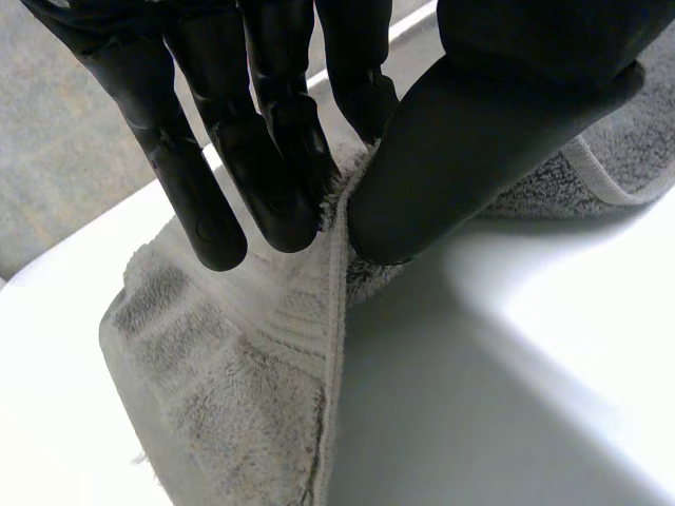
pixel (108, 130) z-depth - 62.3 cm
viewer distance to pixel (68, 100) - 59.0 cm
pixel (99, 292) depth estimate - 48.4 cm
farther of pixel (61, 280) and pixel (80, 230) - Pixel (80, 230)
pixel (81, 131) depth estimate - 61.1 cm
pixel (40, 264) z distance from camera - 60.5 cm
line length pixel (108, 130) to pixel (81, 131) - 3.5 cm
